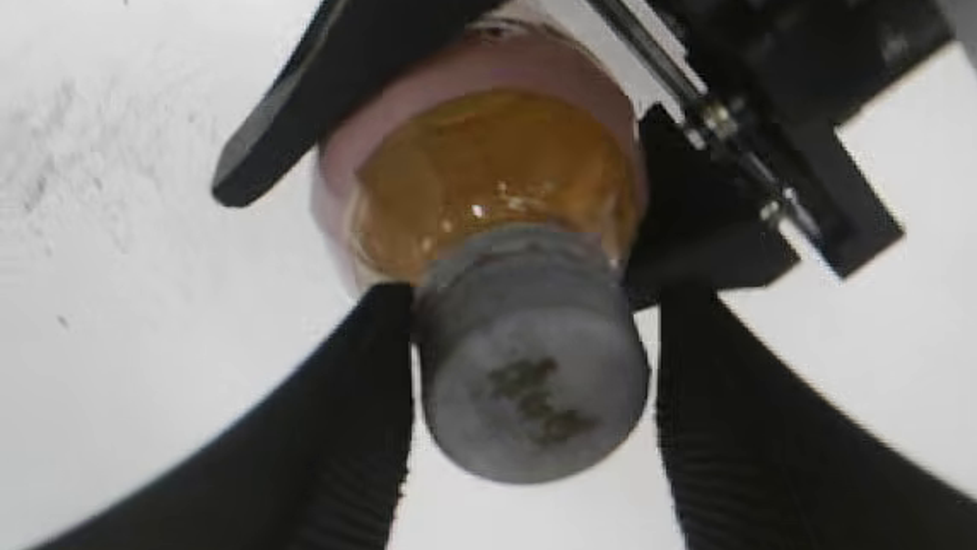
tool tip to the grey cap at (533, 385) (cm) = 2
